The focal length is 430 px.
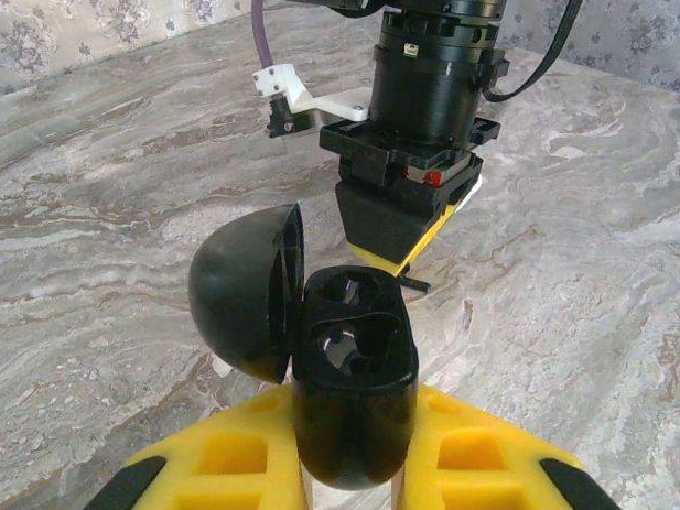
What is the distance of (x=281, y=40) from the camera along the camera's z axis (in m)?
0.574

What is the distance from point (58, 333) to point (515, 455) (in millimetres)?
267

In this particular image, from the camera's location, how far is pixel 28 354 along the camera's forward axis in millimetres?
239

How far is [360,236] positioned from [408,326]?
161mm

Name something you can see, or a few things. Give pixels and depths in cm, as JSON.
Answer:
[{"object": "oval black charging case", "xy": [356, 351], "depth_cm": 7.4}]

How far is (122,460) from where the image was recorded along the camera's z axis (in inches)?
8.01

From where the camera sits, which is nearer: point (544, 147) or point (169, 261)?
point (169, 261)

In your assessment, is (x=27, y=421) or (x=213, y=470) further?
(x=27, y=421)

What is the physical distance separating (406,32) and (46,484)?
0.259 metres

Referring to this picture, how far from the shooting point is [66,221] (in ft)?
1.031

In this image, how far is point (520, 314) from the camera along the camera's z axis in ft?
0.900

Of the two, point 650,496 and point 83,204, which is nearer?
point 650,496

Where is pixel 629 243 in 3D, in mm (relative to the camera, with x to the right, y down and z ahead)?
(219, -8, 324)

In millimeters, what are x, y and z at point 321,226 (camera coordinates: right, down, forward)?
(-14, -21, 324)

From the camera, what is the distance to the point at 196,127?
16.20 inches

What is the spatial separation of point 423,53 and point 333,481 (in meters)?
0.175

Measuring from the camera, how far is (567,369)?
24.8cm

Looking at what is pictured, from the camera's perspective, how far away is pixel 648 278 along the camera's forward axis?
30.0cm
